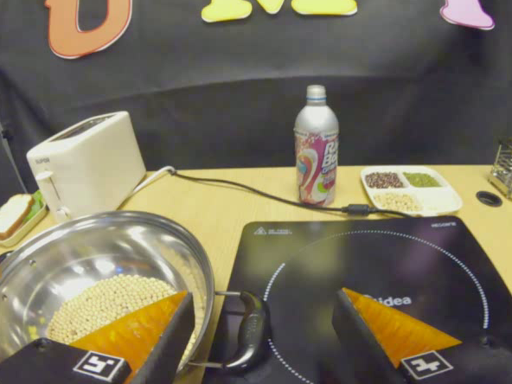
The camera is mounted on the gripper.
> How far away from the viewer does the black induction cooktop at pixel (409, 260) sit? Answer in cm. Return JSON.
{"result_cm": 24.4}
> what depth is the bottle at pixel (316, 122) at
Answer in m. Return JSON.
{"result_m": 0.371}
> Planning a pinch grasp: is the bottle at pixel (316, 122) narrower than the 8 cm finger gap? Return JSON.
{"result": true}
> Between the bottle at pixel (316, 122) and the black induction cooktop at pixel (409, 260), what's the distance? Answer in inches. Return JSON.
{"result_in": 9.4}
